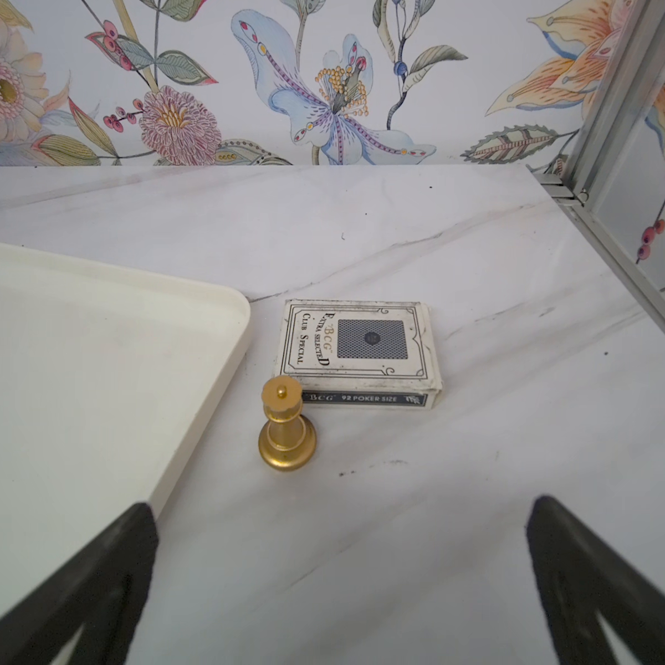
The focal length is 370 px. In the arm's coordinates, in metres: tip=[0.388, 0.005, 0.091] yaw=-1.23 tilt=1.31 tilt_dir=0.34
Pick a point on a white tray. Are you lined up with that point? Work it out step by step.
White tray: pixel (25, 377)
Going straight down, the gripper lands at: (337, 614)
Gap right in the picture ~ -0.178 m
Gap up in the picture ~ 0.097 m
Picture right, in the arm's axes = (cos(yaw), sin(yaw)) = (cos(-1.23), sin(-1.23)) = (0.334, -0.942)
Picture up, in the arm's axes = (-sin(yaw), cos(yaw)) = (0.942, 0.334)
Move = gap right * picture right + gap up * picture up = -0.178 * (0.334, -0.942) + 0.097 * (0.942, 0.334) = (0.032, 0.200) m
Goal = tip + move = (0.388, 0.005) + (0.032, 0.200) = (0.420, 0.205) m
Length of the move = sqrt(0.032**2 + 0.200**2) = 0.203 m
Lined up (within 0.02 m)? 0.203 >= 0.02, so no
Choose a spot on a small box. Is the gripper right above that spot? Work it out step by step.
Small box: pixel (357, 354)
Going straight down, the gripper lands at: (337, 614)
Gap right in the picture ~ 0.010 m
Gap up in the picture ~ 0.109 m
Picture right, in the arm's axes = (cos(yaw), sin(yaw)) = (cos(-1.23), sin(-1.23)) = (0.334, -0.942)
Picture up, in the arm's axes = (-sin(yaw), cos(yaw)) = (0.942, 0.334)
Move = gap right * picture right + gap up * picture up = 0.010 * (0.334, -0.942) + 0.109 * (0.942, 0.334) = (0.106, 0.027) m
Goal = tip + move = (0.388, 0.005) + (0.106, 0.027) = (0.494, 0.032) m
Length of the move = sqrt(0.106**2 + 0.027**2) = 0.109 m
Lined up (within 0.02 m)? 0.109 >= 0.02, so no
